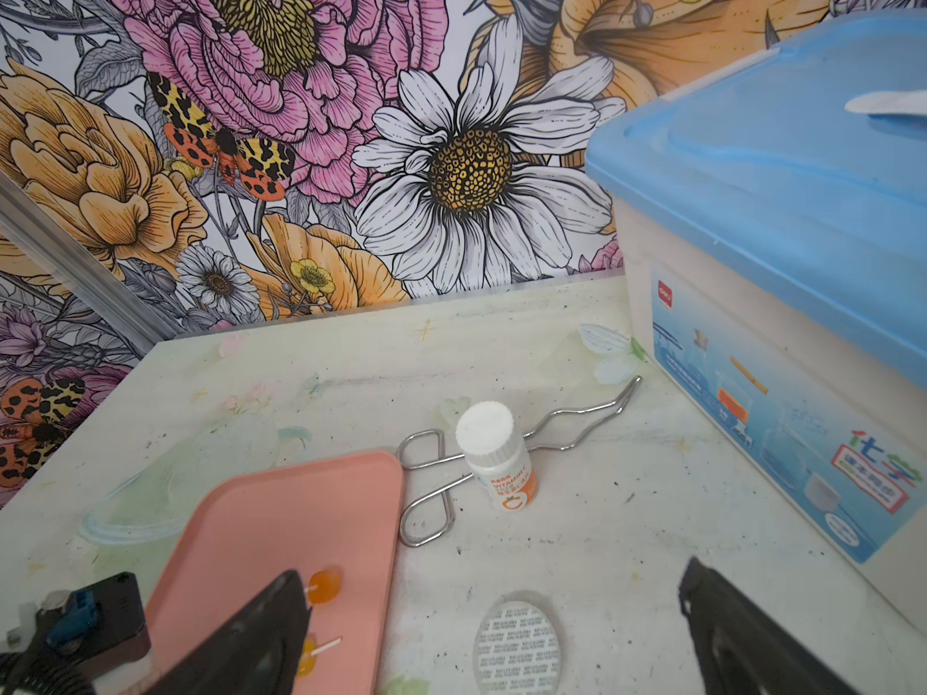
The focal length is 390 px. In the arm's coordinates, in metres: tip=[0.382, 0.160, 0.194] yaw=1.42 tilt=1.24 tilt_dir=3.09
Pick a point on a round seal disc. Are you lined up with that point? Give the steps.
Round seal disc: pixel (517, 640)
Where the gripper would land if it went straight down: (588, 690)
Gap right in the picture ≈ -0.041 m
Gap up in the picture ≈ 0.024 m
Picture right, in the arm's axes = (cos(yaw), sin(yaw)) = (cos(1.42), sin(1.42)) = (0.150, 0.989)
Picture up, in the arm's axes = (-sin(yaw), cos(yaw)) = (-0.989, 0.150)
Move = gap right * picture right + gap up * picture up = -0.041 * (0.150, 0.989) + 0.024 * (-0.989, 0.150) = (-0.030, -0.037) m
Target = tip + move = (0.382, 0.160) + (-0.030, -0.037) = (0.352, 0.123) m
Length of the move = sqrt((-0.030)^2 + (-0.037)^2) = 0.048 m
Lined up (within 0.02 m)? 0.048 >= 0.02, so no
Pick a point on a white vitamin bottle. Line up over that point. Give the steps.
White vitamin bottle: pixel (494, 458)
Where the gripper would land if it went straight down: (588, 690)
Gap right in the picture ≈ -0.036 m
Gap up in the picture ≈ 0.107 m
Picture right, in the arm's axes = (cos(yaw), sin(yaw)) = (cos(1.42), sin(1.42)) = (0.150, 0.989)
Picture up, in the arm's axes = (-sin(yaw), cos(yaw)) = (-0.989, 0.150)
Move = gap right * picture right + gap up * picture up = -0.036 * (0.150, 0.989) + 0.107 * (-0.989, 0.150) = (-0.111, -0.020) m
Target = tip + move = (0.382, 0.160) + (-0.111, -0.020) = (0.271, 0.140) m
Length of the move = sqrt((-0.111)^2 + (-0.020)^2) = 0.113 m
Lined up before moving (within 0.02 m)? 0.113 >= 0.02, so no
